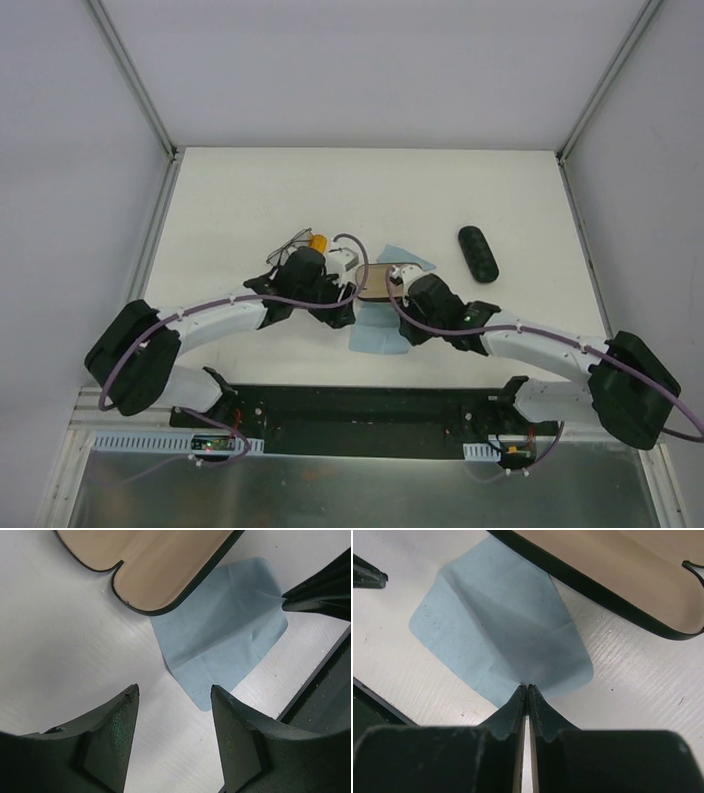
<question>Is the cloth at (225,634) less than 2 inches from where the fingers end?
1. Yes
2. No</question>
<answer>2.</answer>
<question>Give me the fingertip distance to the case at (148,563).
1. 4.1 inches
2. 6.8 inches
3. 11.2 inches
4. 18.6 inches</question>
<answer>1.</answer>
